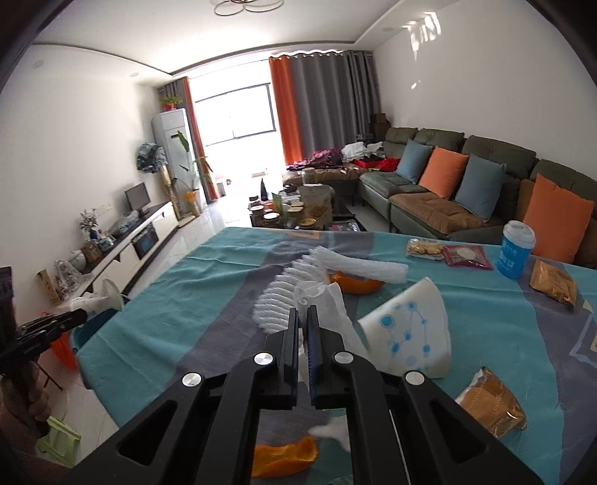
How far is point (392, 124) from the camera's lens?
9.000 feet

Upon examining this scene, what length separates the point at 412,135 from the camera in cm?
198.2

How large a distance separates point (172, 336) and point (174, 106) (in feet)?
12.24

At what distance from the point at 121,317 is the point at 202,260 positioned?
18.2cm

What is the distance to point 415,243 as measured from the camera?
1.081ft

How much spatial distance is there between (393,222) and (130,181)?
9.517 feet

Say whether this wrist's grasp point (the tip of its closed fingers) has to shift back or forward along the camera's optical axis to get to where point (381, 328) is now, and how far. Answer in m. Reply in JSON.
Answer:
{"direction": "forward", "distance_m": 0.028}

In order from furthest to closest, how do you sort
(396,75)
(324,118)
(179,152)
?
(324,118) > (179,152) > (396,75)

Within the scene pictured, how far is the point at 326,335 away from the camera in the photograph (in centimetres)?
9.5

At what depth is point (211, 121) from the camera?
3238 mm

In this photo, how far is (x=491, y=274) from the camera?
0.25 m

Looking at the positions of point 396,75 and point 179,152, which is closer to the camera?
point 396,75

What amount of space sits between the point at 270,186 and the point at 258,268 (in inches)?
127.15

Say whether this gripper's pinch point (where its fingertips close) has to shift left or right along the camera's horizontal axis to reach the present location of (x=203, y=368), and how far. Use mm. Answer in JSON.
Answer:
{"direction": "left", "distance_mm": 100}

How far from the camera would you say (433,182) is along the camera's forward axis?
1486mm

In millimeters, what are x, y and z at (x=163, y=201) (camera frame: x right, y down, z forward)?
(-2009, -832, 2847)

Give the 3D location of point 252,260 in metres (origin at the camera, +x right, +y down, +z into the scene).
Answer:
(-0.078, 0.004, 0.367)

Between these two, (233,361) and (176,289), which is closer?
(233,361)

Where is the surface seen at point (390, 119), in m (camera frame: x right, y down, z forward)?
(1.327, -2.054, 2.772)

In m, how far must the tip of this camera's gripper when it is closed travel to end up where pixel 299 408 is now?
0.09

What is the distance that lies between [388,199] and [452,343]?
1560mm

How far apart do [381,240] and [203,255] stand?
322 millimetres

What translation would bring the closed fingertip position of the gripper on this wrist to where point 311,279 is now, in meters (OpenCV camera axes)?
(0.009, -0.016, 0.090)

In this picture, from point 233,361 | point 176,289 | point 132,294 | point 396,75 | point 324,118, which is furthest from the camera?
point 324,118

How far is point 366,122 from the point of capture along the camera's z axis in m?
3.05

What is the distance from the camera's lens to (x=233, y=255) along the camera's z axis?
389 millimetres

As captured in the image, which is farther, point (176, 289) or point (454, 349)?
point (176, 289)
